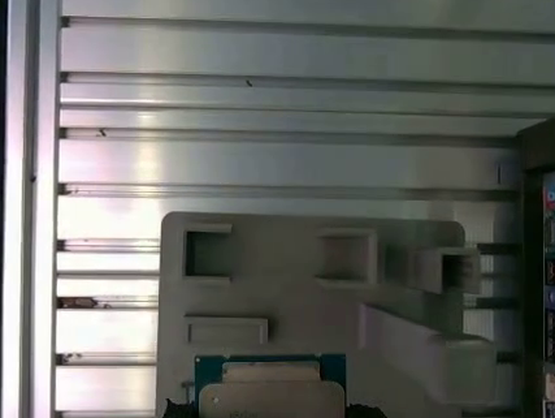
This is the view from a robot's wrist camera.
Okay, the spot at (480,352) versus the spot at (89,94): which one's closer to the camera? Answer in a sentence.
It looks like the spot at (480,352) is nearer.
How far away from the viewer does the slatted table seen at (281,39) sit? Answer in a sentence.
I'd estimate 14.9 inches.
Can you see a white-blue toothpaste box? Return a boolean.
False
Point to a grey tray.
(307,301)
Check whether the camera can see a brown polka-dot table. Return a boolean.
False
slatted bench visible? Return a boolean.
True
